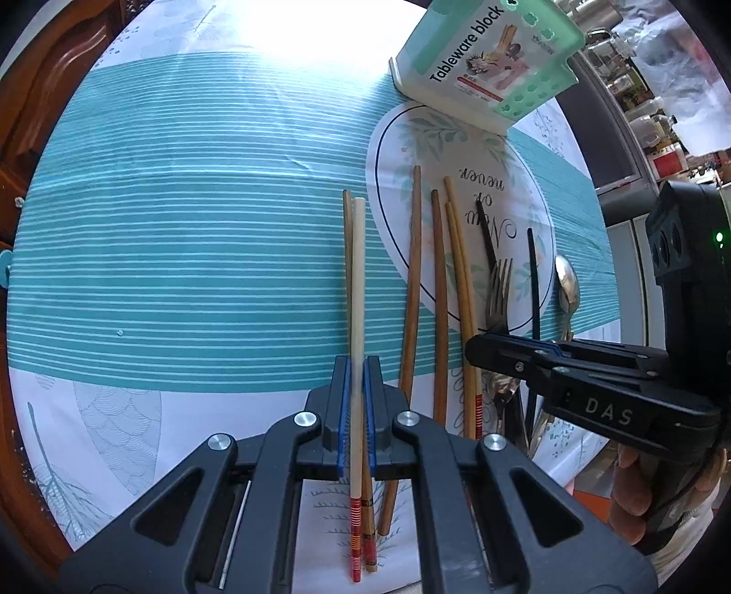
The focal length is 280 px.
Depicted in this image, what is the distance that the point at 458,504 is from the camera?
0.045 meters

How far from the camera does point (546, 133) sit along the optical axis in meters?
0.278

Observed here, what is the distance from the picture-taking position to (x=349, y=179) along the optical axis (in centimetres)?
15.4

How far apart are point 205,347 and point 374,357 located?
7.8 cm

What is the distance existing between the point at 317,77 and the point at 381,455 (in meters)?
0.219

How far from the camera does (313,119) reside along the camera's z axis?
5.97 inches

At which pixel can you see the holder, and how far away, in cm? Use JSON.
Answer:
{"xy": [484, 60], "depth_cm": 13.4}

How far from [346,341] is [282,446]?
0.077 m

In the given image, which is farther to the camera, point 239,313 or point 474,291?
point 474,291

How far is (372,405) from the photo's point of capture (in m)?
0.086

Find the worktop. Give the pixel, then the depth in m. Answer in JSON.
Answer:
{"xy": [183, 256], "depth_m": 0.116}

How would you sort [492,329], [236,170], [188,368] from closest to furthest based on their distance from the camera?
[188,368]
[236,170]
[492,329]

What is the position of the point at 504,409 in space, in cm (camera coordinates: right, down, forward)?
(10.1, 8.4, 16.4)

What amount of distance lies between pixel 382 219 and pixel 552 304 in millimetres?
177

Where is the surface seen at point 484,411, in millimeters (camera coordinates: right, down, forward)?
(85, 83, 164)

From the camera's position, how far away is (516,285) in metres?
0.192

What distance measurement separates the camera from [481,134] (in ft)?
0.690

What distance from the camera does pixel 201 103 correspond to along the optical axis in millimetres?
127

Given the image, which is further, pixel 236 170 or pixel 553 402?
pixel 236 170
